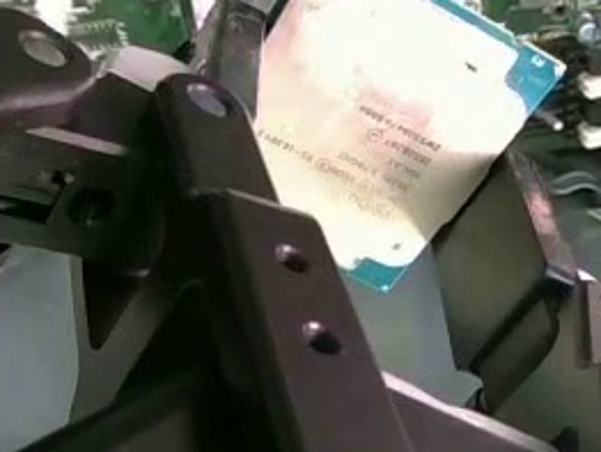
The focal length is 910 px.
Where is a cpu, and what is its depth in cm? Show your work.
Pixel: (393, 108)
Edges: (263, 53), (479, 183)
Size in the image = √((479 − 263)² + (183 − 53)²) = 252 px
Physical size ≈ 4.3 cm
Depth = focal length × physical size ÷ size in the image = 910 × 4.3 ÷ 252 = 15.5 cm
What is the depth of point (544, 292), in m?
0.132
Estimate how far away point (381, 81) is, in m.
0.145
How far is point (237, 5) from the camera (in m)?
0.148
